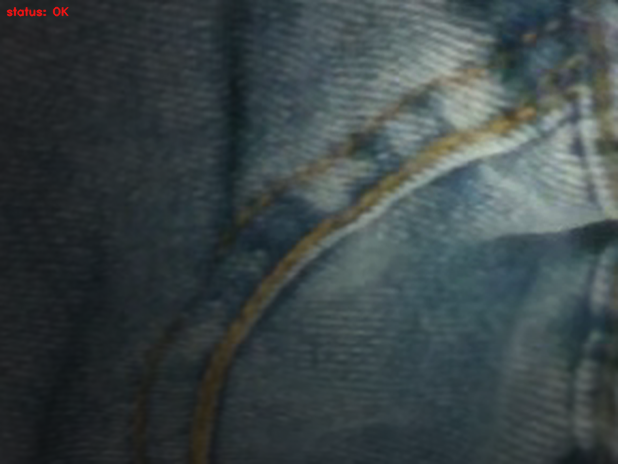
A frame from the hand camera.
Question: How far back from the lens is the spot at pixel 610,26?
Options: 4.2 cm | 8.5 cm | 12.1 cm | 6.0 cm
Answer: 12.1 cm

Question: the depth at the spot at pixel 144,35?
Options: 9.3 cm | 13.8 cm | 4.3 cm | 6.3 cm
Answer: 13.8 cm

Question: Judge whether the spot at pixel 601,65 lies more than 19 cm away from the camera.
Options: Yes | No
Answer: No

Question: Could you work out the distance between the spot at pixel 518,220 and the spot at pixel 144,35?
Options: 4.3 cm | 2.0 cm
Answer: 4.3 cm

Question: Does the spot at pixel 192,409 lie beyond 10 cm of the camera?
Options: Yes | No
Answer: Yes

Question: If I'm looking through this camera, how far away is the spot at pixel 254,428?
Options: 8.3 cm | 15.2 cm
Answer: 15.2 cm

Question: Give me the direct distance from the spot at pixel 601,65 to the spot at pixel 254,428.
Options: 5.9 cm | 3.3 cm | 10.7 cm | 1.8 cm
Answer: 5.9 cm

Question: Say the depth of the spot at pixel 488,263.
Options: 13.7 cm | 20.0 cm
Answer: 13.7 cm

